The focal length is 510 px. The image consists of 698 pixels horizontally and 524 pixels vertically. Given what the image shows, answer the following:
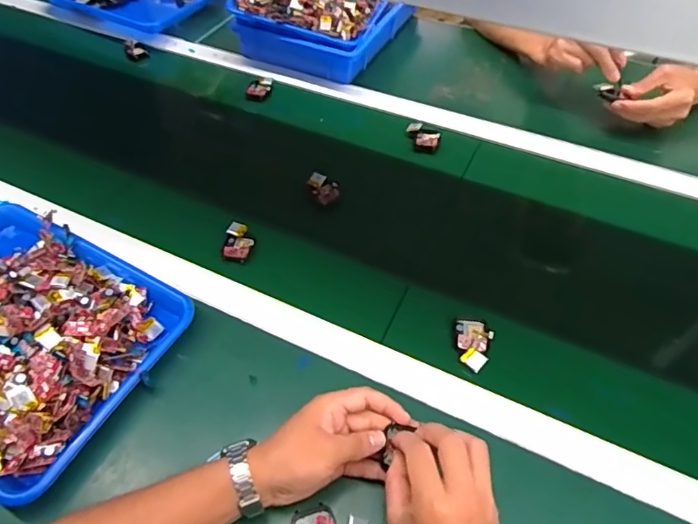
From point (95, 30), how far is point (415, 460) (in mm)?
1039

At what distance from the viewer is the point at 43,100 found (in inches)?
64.36

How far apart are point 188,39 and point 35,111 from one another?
101.7 centimetres

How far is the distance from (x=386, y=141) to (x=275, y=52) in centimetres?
26.6

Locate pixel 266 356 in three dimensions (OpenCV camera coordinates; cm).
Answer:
(-9.0, 10.0, 54.1)

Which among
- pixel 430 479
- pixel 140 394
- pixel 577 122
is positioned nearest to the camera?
pixel 430 479

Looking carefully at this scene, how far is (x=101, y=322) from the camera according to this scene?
51.5 centimetres

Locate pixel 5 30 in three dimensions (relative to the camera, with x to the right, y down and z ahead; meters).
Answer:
(-0.970, -0.652, 1.371)

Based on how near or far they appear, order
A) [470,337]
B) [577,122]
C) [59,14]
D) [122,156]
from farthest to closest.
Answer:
[122,156] → [59,14] → [577,122] → [470,337]

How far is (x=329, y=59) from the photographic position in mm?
826

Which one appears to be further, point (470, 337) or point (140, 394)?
point (470, 337)

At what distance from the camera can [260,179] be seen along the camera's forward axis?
1.169 m

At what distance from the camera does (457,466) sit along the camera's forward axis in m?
0.383

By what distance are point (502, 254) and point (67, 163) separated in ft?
3.767

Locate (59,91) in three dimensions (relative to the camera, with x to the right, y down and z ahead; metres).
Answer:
(-0.997, -0.583, 1.687)

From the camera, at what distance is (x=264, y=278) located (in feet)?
2.034

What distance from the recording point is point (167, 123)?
86.73 inches

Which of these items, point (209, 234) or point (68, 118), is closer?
point (209, 234)

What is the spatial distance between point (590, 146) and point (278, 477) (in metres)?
0.705

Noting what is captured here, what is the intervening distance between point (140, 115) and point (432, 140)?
65.44 inches

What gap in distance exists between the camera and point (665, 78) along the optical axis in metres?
0.753

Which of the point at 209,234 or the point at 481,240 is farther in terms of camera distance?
the point at 481,240

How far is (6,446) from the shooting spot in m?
0.448
